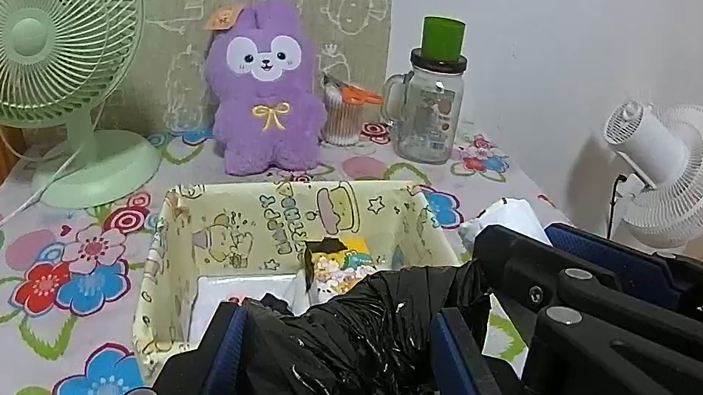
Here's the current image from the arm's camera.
### Loading items starting from the right side of the image, is the purple plush toy loaded before or after the green desk fan?
(a) after
(b) before
(b) before

### Going left to right through the image, is the green desk fan the first of the purple plush toy and the green desk fan you would count?
(a) no
(b) yes
(b) yes

